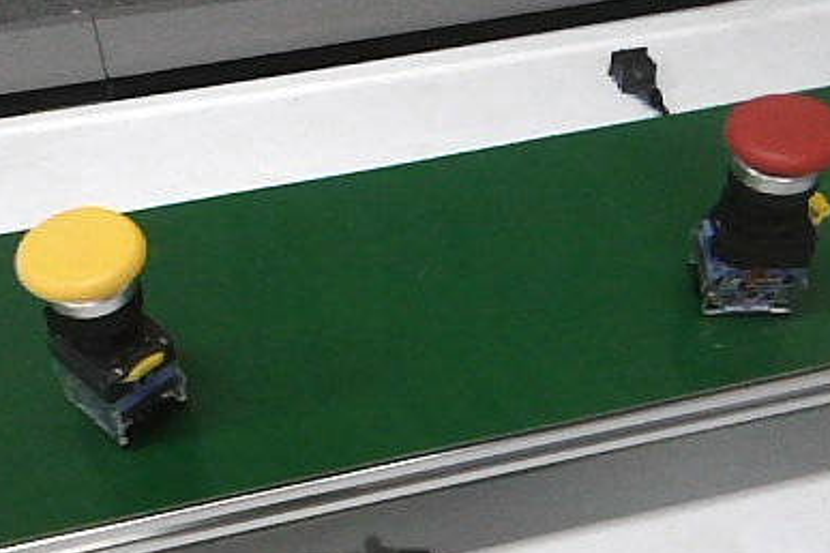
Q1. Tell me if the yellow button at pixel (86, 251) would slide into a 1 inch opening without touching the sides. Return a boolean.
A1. false

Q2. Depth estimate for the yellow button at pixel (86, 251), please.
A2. around 12.5 inches

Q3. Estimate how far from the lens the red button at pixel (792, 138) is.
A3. around 13.6 inches

